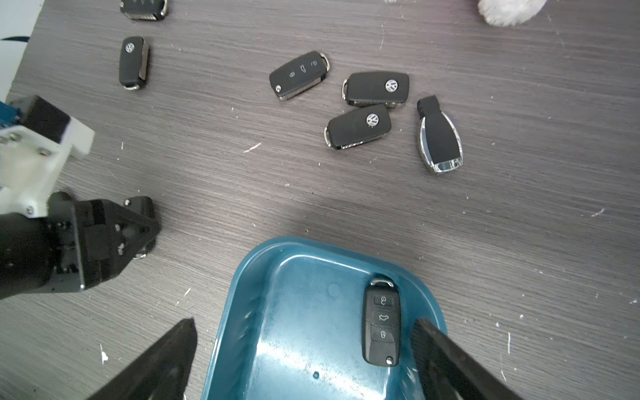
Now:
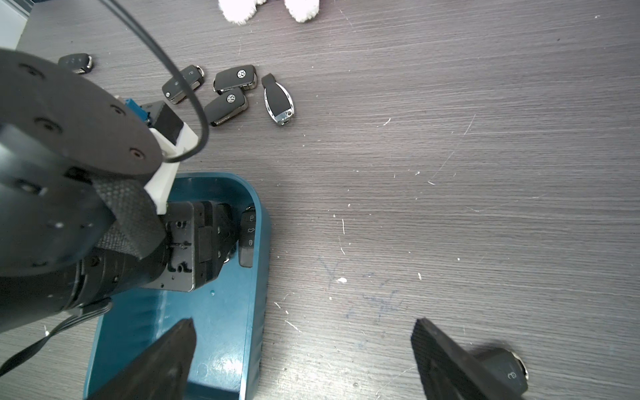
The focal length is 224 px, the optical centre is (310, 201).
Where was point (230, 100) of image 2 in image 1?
[371, 122]
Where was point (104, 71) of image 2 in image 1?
[182, 23]
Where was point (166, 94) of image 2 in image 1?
[275, 87]
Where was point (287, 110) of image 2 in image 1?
[454, 159]
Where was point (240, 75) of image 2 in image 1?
[389, 87]
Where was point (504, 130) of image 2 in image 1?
out of view
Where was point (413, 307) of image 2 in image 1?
out of view
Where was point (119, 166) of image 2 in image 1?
moved
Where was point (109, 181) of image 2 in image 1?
moved
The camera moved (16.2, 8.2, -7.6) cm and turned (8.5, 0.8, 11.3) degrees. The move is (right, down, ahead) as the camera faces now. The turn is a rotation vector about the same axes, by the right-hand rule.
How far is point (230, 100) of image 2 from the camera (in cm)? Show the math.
Match in image 1: (371, 122)
Lens distortion: small, but non-square pixels can throw off triangulation
Depth ≈ 32.1 cm
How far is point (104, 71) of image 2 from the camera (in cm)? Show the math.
Match in image 1: (182, 23)
Lens distortion: small, but non-square pixels can throw off triangulation
Depth ≈ 42.5 cm
